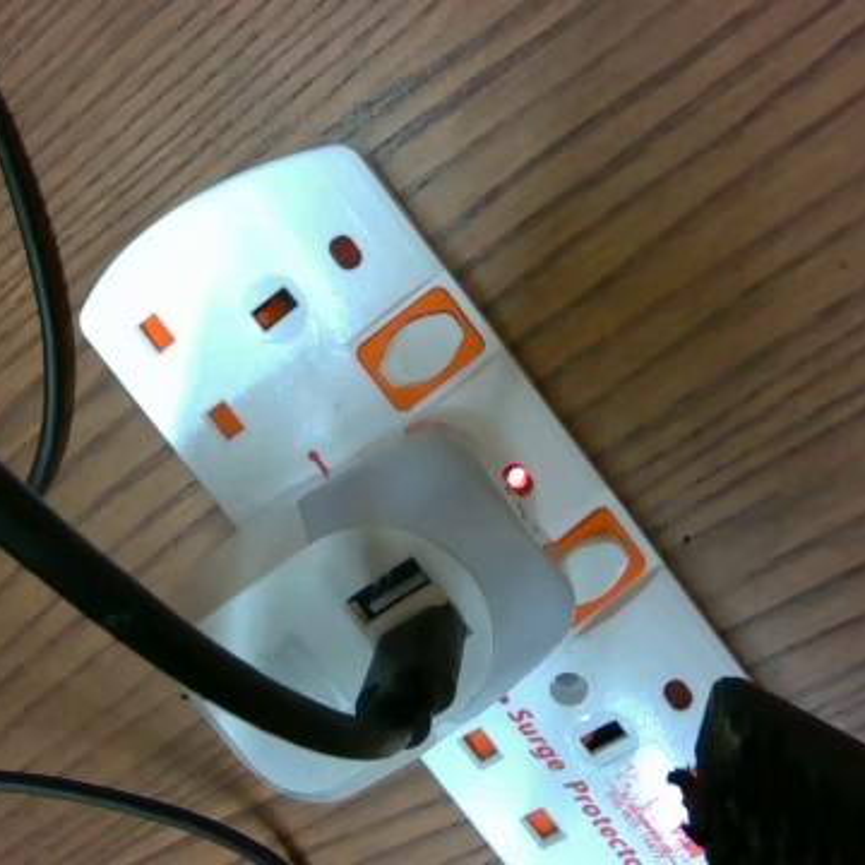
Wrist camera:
lateral gap to the small red light at pixel (527,479): Right: 39 mm
the small red light at pixel (527,479) observed depth: 152 mm
